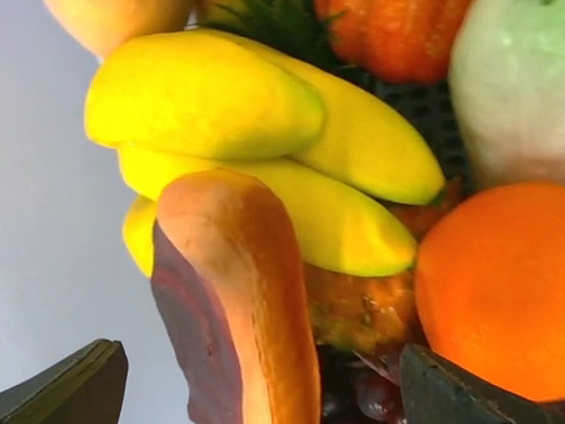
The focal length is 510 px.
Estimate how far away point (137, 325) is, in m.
0.400
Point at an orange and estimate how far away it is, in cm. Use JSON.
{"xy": [534, 274], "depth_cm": 15.3}
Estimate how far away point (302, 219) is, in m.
0.190
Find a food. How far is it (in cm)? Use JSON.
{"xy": [185, 91], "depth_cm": 18.3}
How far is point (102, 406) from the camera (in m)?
0.129
